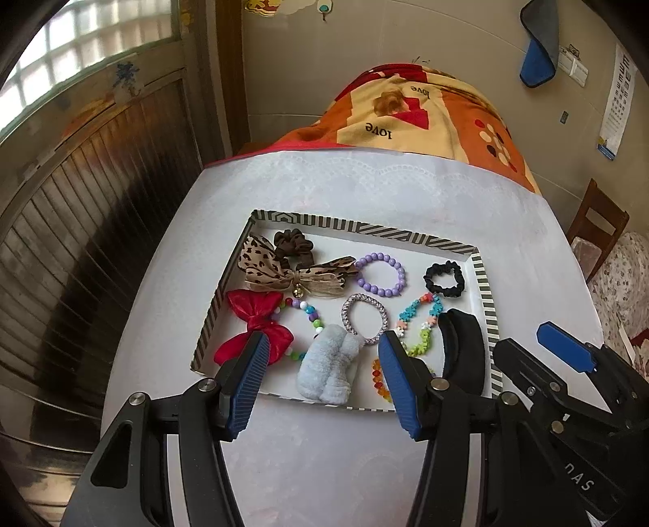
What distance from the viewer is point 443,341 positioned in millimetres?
272

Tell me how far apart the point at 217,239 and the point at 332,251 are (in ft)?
0.555

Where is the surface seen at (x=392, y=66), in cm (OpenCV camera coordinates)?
(17.5, -53.0, 46.3)

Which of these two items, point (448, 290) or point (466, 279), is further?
point (466, 279)

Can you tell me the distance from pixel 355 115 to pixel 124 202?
1.544 ft

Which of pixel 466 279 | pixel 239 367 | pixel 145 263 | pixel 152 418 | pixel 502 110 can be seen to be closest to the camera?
pixel 152 418

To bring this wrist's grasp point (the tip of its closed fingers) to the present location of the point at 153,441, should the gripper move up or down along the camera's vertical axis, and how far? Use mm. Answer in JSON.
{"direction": "down", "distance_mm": 18}

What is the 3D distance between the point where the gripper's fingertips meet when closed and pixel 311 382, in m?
0.089

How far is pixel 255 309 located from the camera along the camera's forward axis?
0.268 meters

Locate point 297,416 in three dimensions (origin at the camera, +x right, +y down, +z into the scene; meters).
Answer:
(-0.027, 0.144, 0.219)

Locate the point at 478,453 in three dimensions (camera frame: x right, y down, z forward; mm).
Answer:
(178, 210, 190)

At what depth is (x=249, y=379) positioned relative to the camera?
0.281 ft

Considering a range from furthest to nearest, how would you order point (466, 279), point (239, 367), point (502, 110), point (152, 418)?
point (502, 110)
point (466, 279)
point (239, 367)
point (152, 418)

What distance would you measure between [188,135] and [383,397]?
63.9 centimetres

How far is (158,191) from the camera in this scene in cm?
41.6

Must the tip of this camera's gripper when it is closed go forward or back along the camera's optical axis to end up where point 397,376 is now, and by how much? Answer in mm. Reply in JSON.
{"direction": "back", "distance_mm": 43}

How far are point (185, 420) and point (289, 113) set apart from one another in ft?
2.583

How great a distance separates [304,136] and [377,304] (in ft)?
1.053

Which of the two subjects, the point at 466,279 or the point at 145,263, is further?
the point at 145,263

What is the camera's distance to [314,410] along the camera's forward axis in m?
0.224

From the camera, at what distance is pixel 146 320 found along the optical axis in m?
0.258

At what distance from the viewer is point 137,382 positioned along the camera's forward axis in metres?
0.213

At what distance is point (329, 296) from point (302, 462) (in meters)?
0.192

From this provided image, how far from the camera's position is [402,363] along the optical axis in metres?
0.090

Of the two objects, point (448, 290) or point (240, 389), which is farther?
point (448, 290)

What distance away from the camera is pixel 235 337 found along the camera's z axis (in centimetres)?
24.1

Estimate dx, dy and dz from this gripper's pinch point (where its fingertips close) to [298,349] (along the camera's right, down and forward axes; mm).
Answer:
(-28, 49, 128)
